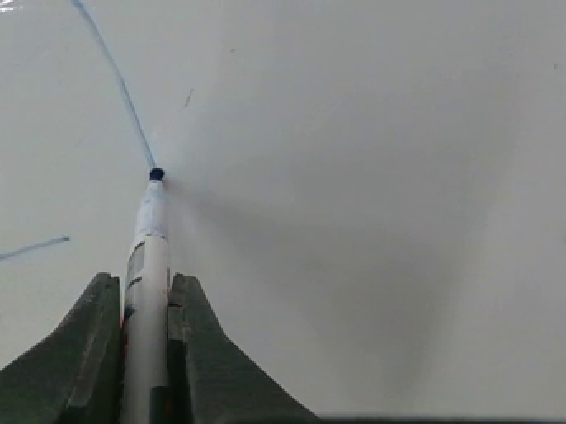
| range to point <249, 81> | 0.171 meters. |
| range to the thin marker at <147, 241> | 0.153 meters. |
| range to point <434, 409> | 0.223 meters. |
| range to the long blue stroke at <122, 81> | 0.169 meters. |
| range to point <428, 381> | 0.218 meters. |
| range to point <523, 66> | 0.172 meters. |
